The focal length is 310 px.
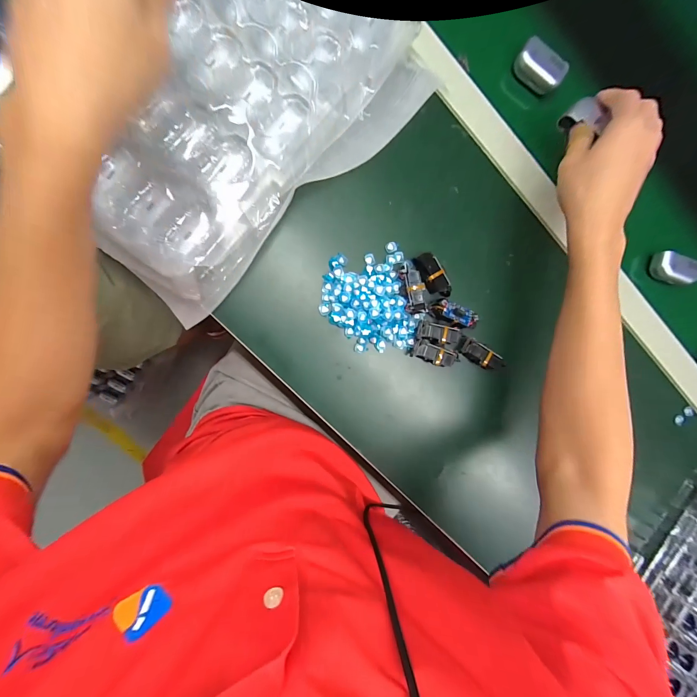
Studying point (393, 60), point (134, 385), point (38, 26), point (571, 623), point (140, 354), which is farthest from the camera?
point (134, 385)

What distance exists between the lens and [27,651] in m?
0.150

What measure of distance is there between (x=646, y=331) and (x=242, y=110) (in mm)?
534

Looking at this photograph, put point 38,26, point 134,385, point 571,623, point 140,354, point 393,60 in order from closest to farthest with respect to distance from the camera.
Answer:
point 38,26 → point 571,623 → point 393,60 → point 140,354 → point 134,385

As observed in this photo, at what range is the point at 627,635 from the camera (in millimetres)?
183

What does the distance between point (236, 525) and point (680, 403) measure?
1.839 ft

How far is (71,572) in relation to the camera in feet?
0.597

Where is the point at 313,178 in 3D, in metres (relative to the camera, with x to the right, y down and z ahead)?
(-0.036, -0.175, 0.316)

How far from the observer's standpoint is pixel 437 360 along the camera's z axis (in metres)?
0.335

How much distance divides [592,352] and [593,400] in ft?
0.145

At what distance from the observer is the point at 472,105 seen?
354 millimetres

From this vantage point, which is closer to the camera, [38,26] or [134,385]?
[38,26]

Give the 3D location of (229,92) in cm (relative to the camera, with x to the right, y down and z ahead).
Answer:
(-10.7, -22.9, 27.5)

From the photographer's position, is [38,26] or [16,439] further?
[16,439]

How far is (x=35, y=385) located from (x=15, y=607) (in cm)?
12.8

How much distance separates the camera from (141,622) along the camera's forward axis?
0.536ft

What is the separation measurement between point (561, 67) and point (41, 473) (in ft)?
2.094

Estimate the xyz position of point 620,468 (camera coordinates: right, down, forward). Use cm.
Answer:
(23.0, 10.1, 25.9)

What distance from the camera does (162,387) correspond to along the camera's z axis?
0.919 m

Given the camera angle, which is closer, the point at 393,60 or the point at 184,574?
the point at 184,574

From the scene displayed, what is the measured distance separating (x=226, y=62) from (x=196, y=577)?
0.409 meters

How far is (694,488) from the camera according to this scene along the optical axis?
40.9 cm

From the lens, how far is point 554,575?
0.685ft
